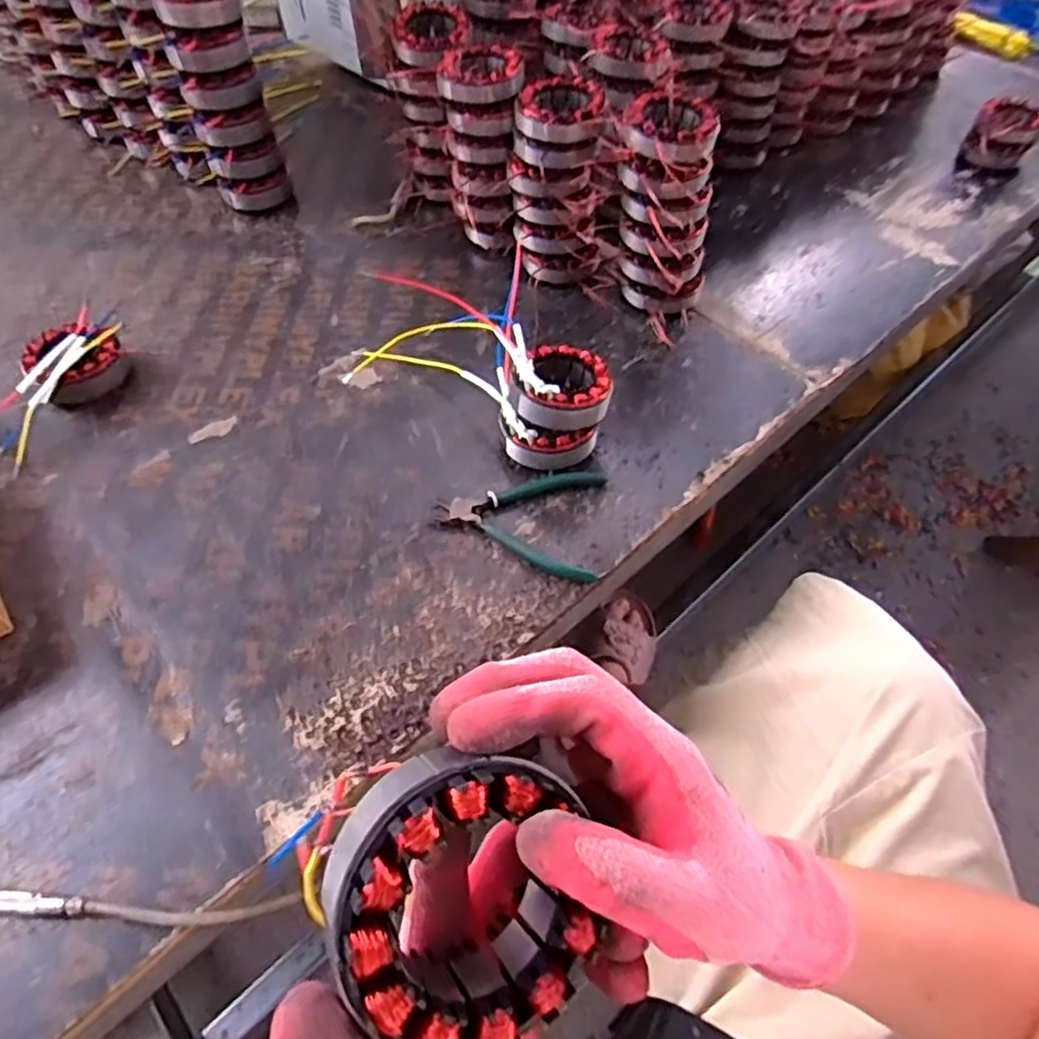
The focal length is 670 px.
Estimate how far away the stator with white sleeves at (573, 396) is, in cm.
58.8
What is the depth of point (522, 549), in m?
0.575
